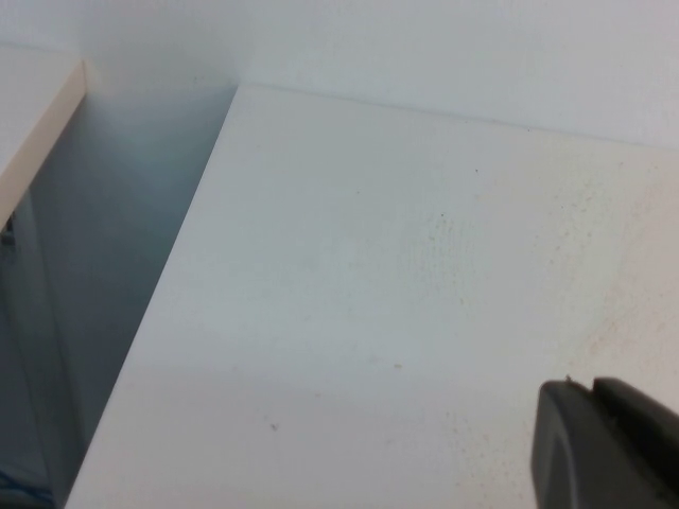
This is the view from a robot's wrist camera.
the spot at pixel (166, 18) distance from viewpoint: 57 centimeters
